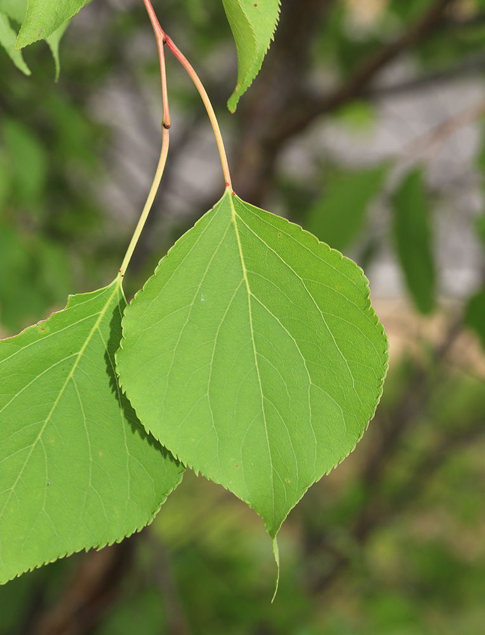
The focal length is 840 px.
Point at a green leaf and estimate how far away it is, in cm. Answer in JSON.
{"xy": [254, 355], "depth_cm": 16.2}
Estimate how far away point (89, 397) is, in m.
0.16
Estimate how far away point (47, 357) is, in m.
0.16
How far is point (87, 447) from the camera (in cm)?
16.2
